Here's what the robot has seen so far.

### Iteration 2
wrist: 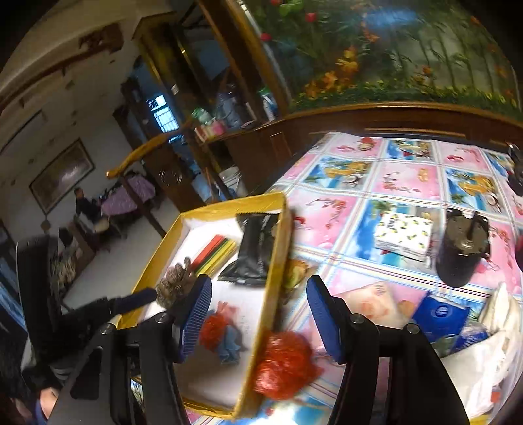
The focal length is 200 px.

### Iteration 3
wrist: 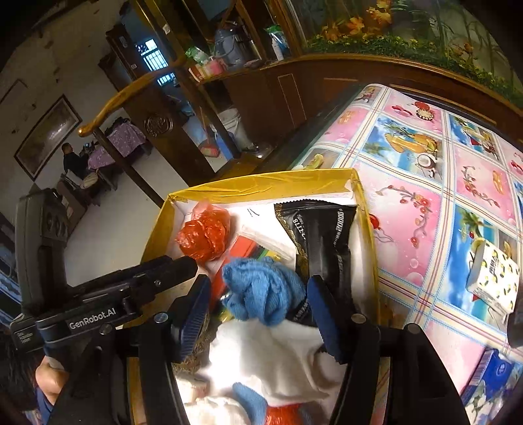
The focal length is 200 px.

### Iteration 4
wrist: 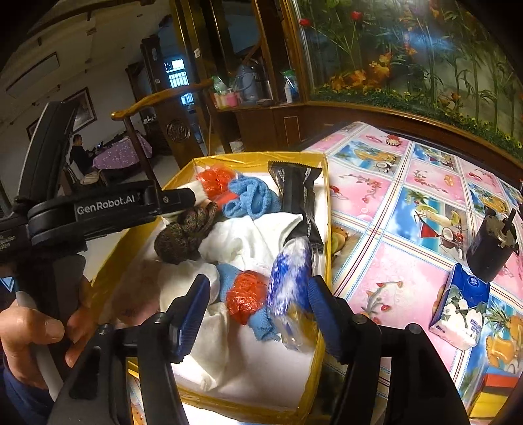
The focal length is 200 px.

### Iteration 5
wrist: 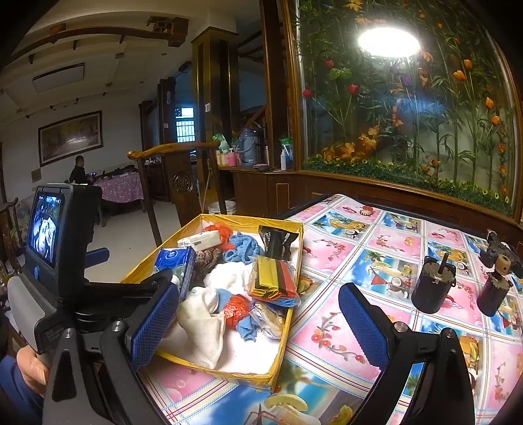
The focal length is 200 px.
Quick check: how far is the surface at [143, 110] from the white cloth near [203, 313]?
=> About 525.2 centimeters apart.
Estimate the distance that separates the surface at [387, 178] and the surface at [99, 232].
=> Close to 370.9 centimeters.
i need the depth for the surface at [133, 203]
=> Its depth is about 336.6 centimeters.
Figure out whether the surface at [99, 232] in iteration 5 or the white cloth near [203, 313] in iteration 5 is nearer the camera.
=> Closer: the white cloth near [203, 313] in iteration 5
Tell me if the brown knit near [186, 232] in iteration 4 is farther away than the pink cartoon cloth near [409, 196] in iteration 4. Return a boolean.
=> false
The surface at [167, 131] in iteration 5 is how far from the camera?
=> Depth: 318.5 centimeters.
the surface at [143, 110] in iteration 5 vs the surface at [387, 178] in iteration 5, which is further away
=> That's the surface at [143, 110] in iteration 5.
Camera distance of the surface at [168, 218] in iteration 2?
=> Its depth is about 273.9 centimeters.
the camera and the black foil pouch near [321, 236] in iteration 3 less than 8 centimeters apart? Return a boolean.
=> false
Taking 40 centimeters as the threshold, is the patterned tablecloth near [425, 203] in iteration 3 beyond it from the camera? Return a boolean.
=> false
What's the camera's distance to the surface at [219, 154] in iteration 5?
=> That's 200.3 centimeters.
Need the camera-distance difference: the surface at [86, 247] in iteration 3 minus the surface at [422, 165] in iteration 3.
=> It's 193.3 centimeters farther away.
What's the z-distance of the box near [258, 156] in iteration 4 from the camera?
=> 31.5 centimeters, roughly.
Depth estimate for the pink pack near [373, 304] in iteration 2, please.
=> 14.1 centimeters, roughly.
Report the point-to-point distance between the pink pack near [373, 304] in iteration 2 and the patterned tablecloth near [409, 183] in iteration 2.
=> 27.0 centimeters or so.
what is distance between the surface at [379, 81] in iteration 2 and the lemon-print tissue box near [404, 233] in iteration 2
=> Somewhere around 119.1 centimeters.
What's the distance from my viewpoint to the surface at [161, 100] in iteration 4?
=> The depth is 61.2 centimeters.
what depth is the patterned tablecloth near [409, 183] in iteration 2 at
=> It's about 28.5 centimeters away.
